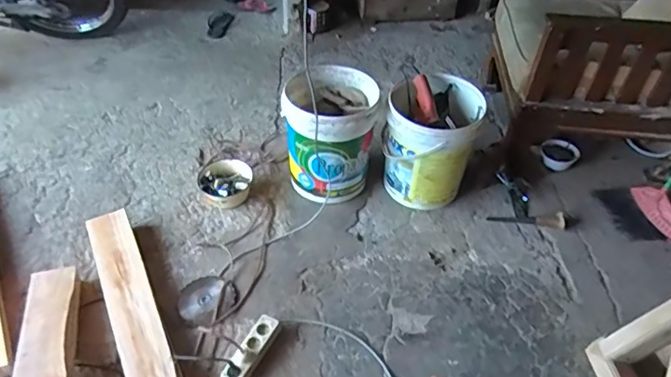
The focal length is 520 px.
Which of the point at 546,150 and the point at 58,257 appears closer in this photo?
the point at 58,257

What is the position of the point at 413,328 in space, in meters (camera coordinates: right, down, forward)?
(0.221, 0.397, 1.476)

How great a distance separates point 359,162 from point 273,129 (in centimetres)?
52.9

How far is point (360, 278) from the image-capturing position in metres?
1.594

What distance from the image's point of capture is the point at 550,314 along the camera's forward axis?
150.9 cm

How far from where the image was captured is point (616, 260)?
1643 millimetres

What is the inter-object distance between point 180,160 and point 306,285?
2.432ft

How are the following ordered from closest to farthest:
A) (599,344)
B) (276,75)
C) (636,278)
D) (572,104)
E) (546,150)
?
(599,344) → (636,278) → (572,104) → (546,150) → (276,75)

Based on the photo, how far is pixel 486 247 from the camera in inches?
66.59

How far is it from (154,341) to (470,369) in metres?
0.838

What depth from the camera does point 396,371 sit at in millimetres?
1379

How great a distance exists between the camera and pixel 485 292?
1.574 metres

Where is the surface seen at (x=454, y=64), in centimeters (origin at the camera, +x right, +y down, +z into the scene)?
(57.0, -59.5, 251.3)

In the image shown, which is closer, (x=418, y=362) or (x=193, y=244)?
(x=418, y=362)

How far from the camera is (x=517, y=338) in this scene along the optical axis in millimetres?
1463

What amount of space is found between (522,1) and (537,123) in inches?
20.72

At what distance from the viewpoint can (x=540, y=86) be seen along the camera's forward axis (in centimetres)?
171.1

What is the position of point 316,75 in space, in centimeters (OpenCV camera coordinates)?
(-6.2, -38.1, 175.8)

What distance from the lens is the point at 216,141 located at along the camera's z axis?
203.3 cm

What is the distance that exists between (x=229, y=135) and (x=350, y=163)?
0.595 metres

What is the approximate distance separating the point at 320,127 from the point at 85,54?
1.433 meters

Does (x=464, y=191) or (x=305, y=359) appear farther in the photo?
(x=464, y=191)

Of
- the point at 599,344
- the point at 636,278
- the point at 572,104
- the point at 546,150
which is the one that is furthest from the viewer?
the point at 546,150
